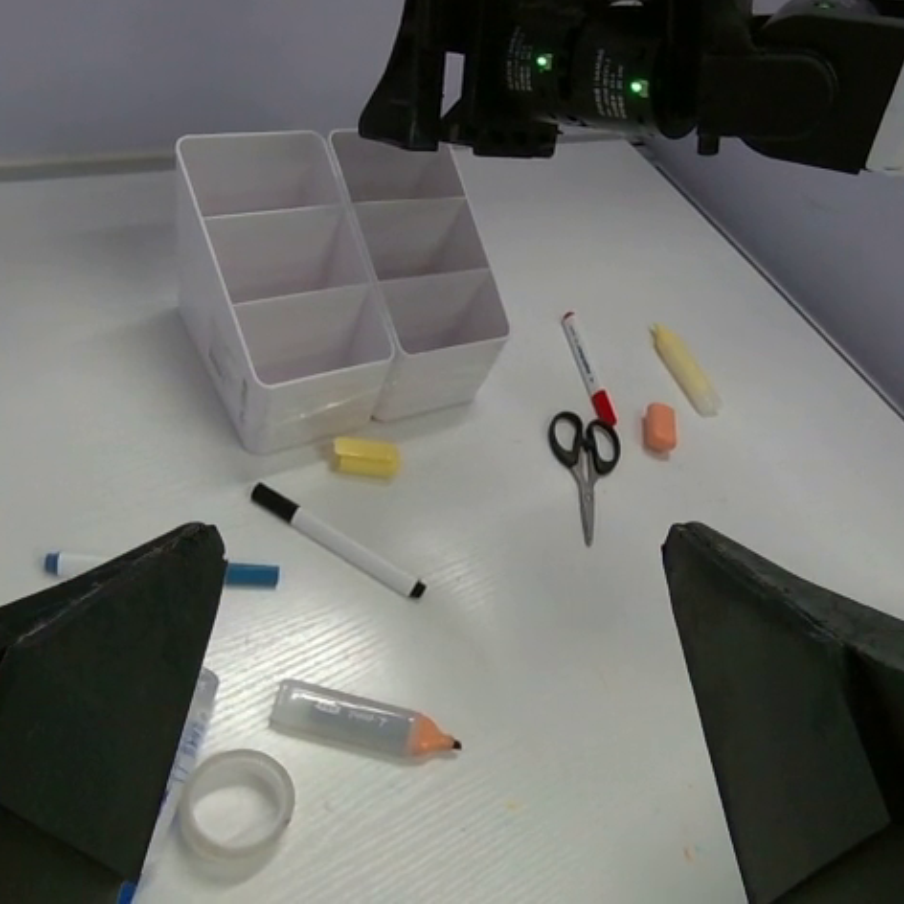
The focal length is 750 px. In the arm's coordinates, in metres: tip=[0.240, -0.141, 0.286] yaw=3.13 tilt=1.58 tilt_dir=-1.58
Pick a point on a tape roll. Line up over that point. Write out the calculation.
Tape roll: pixel (242, 770)
Where the gripper would land: (281, 845)
Gap right in the image ≈ -0.024 m
Gap up in the image ≈ 0.031 m
Image right, in the arm's axes = (cos(yaw), sin(yaw)) = (cos(3.13), sin(3.13)) = (-1.000, 0.012)
Image up, in the arm's axes = (-sin(yaw), cos(yaw)) = (-0.012, -1.000)
Move = gap right × image right + gap up × image up = -0.024 × (-1.000, 0.012) + 0.031 × (-0.012, -1.000) = (0.024, -0.031) m
Goal = tip + move = (0.240, -0.141) + (0.024, -0.031) = (0.264, -0.172) m
Length of the move = √(0.024² + (-0.031)²) = 0.039 m
Already lined up (within 0.02 m)? 0.039 ≥ 0.02, so no
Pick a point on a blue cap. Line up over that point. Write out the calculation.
Blue cap: pixel (242, 573)
Where the gripper would land: (281, 845)
Gap right in the image ≈ -0.044 m
Gap up in the image ≈ 0.137 m
Image right, in the arm's axes = (cos(yaw), sin(yaw)) = (cos(3.13), sin(3.13)) = (-1.000, 0.012)
Image up, in the arm's axes = (-sin(yaw), cos(yaw)) = (-0.012, -1.000)
Move = gap right × image right + gap up × image up = -0.044 × (-1.000, 0.012) + 0.137 × (-0.012, -1.000) = (0.042, -0.138) m
Goal = tip + move = (0.240, -0.141) + (0.042, -0.138) = (0.282, -0.279) m
Length of the move = √(0.042² + (-0.138)²) = 0.144 m
Already lined up (within 0.02 m)? 0.144 ≥ 0.02, so no
